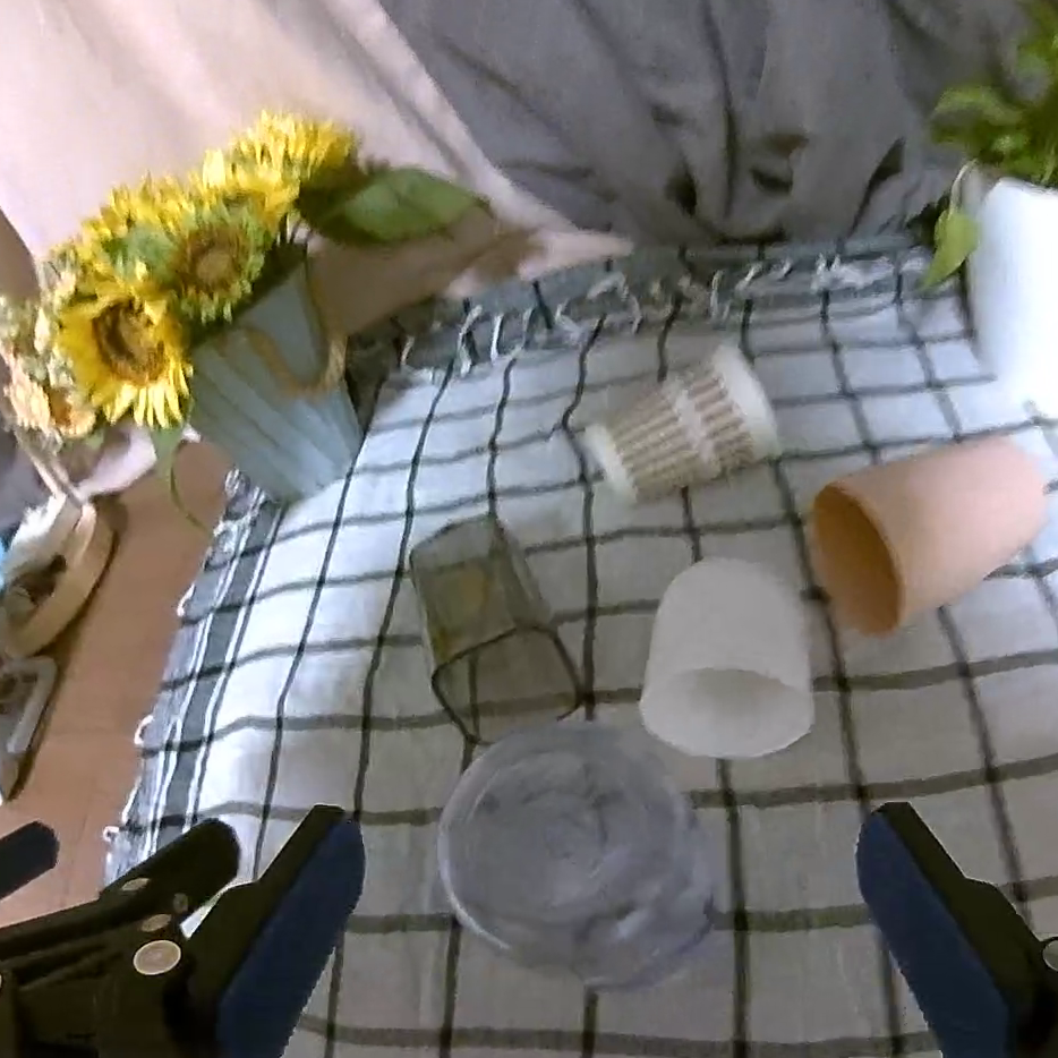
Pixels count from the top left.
If a hook dragged the ribbed blue pot at column 288, row 440 horizontally until it reached the nearer side edge of the picture, would it move right or left?
A) right B) left
B)
Is it accurate to tell a viewer of this photo that the white cup at column 727, row 681 sits on the left side of the tan cup at column 904, row 537?
A) no B) yes
B)
Where should a robot be, right or left of the ribbed blue pot at column 288, row 440, to pull it away from the side edge of the picture it's nearest?
A) right B) left
A)
Splitting the image with a vertical line between the tan cup at column 904, row 537 and the white cup at column 727, row 681, is the white cup at column 727, row 681 in the left or right part?
A) right B) left
B)
